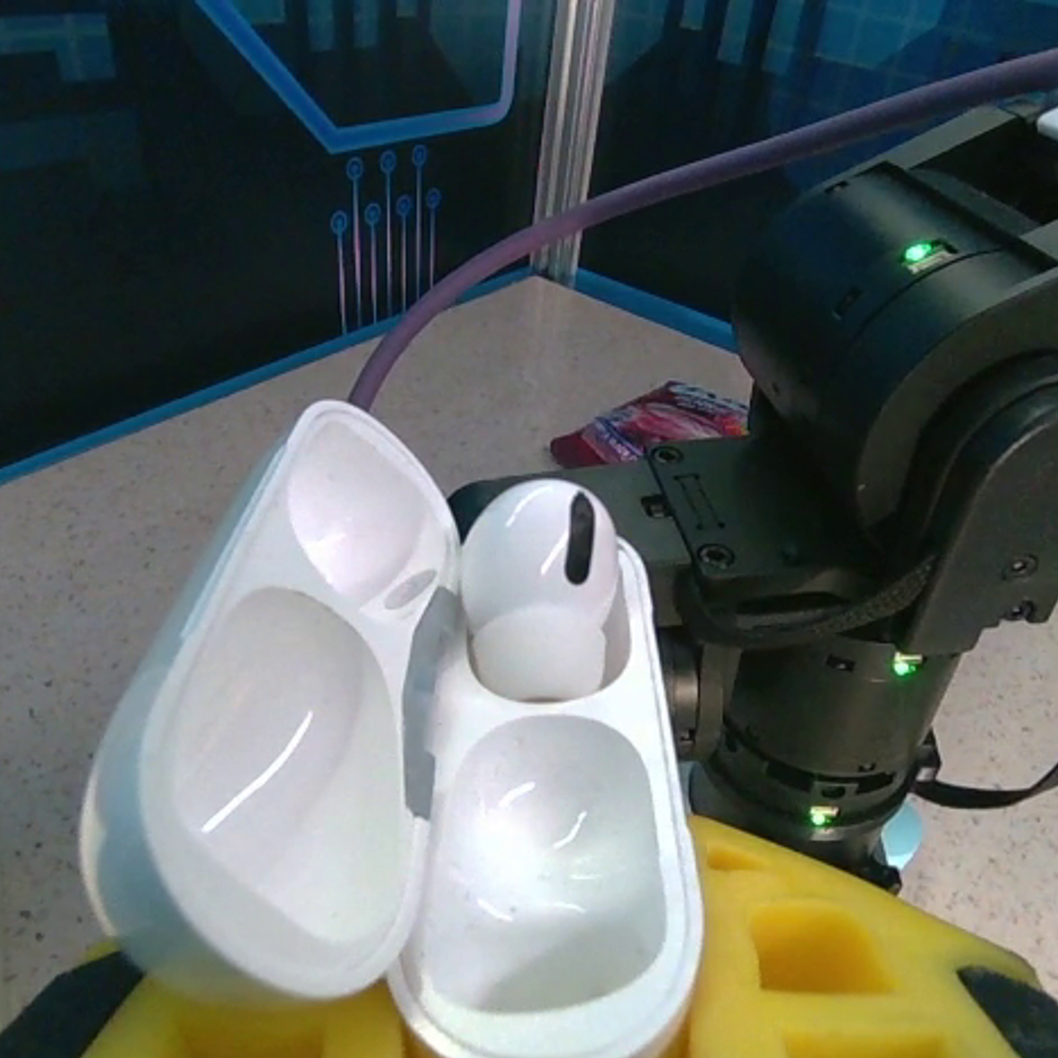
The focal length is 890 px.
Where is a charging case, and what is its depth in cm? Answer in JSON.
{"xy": [322, 814], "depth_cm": 6.0}
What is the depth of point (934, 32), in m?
0.659
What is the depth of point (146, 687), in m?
0.055
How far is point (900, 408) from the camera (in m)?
0.145
